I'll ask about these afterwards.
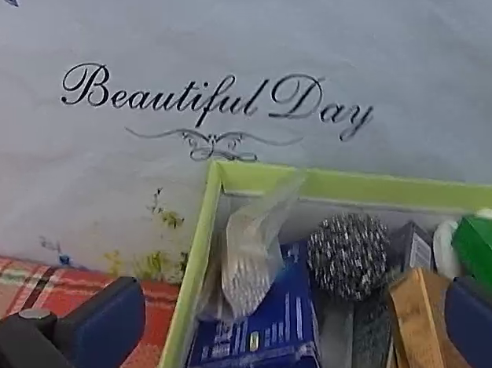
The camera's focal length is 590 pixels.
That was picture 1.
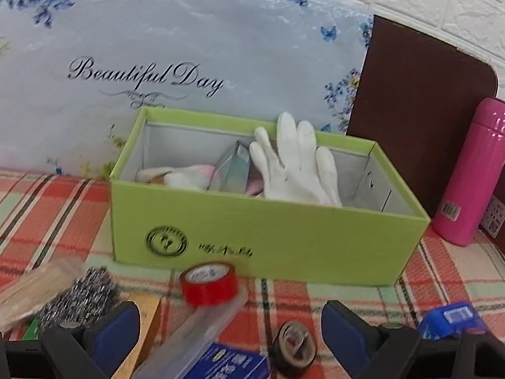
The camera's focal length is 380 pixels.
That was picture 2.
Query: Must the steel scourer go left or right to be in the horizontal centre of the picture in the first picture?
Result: Left.
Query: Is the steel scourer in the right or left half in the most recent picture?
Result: Left.
